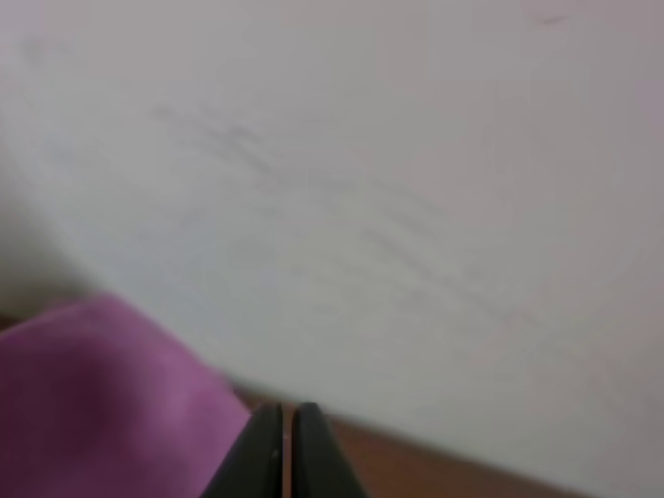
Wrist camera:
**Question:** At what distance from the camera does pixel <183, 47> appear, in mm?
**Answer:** It's roughly 219 mm from the lens.

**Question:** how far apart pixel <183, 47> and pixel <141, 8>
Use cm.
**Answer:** 2.3 cm

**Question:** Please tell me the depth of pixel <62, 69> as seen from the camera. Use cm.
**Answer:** About 21.4 cm from the camera.

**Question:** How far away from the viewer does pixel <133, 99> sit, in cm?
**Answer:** Its depth is about 23.0 cm.

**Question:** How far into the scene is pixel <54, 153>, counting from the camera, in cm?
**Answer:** About 24.0 cm.

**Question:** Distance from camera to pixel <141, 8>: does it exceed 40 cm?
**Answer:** No.

